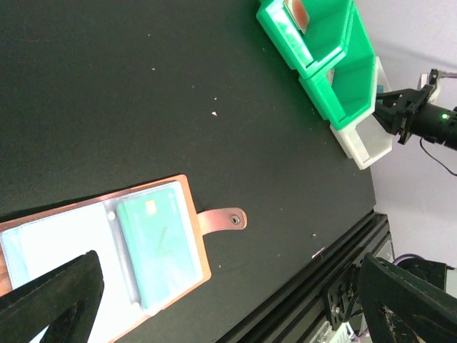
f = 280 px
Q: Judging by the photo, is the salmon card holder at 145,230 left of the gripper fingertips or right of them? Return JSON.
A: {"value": "left"}
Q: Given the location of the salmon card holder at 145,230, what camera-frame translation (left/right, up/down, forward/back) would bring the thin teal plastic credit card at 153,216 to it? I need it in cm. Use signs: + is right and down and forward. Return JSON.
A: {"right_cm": -0.4, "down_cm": 1.0, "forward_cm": -0.7}
